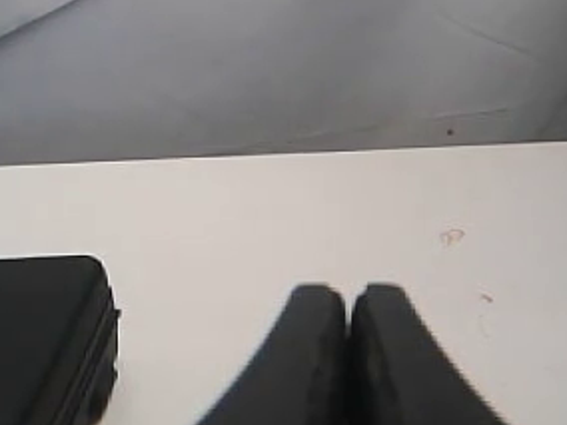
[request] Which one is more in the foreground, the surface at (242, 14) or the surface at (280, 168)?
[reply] The surface at (280, 168)
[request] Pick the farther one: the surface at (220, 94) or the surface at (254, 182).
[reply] The surface at (220, 94)
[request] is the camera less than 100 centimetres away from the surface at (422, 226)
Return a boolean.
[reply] True
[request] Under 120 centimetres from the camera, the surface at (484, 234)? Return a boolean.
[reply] True
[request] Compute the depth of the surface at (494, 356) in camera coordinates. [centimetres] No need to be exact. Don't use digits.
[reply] Forty-nine centimetres
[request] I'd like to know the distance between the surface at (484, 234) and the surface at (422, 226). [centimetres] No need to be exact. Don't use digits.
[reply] Four centimetres
